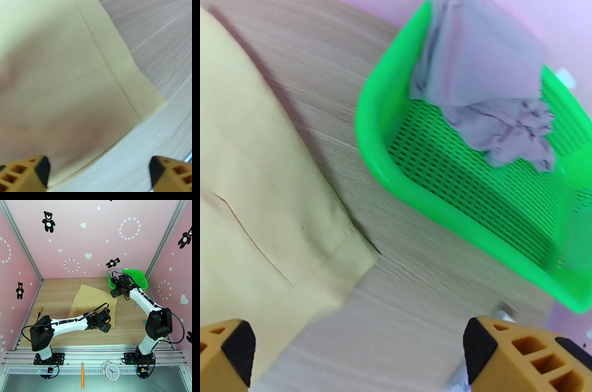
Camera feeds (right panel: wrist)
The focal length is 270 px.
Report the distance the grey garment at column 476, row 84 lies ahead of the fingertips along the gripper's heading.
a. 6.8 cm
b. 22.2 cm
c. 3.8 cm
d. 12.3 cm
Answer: b.
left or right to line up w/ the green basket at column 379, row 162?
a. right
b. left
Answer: a.
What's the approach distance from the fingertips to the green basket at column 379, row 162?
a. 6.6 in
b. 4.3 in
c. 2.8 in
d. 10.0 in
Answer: b.
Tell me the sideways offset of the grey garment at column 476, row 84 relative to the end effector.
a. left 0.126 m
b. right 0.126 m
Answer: b.
